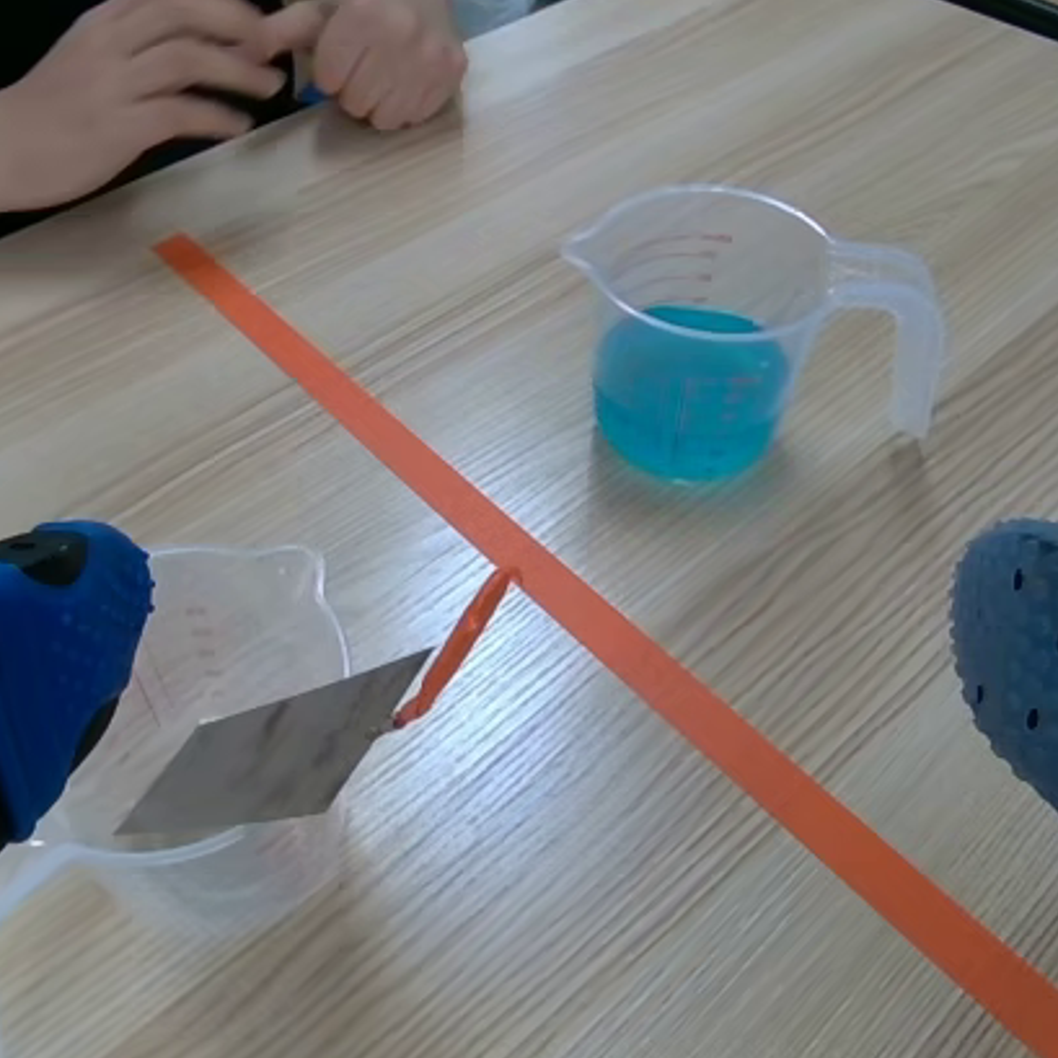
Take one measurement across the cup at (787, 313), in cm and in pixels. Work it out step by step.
True span ≈ 12.3 cm
Endpoints: (596, 353), (933, 284)
Span in pixels = √((933 − 596)² + (353 − 284)²) = 344 px
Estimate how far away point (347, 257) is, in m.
0.51
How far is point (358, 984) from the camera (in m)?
0.29
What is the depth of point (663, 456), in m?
0.40
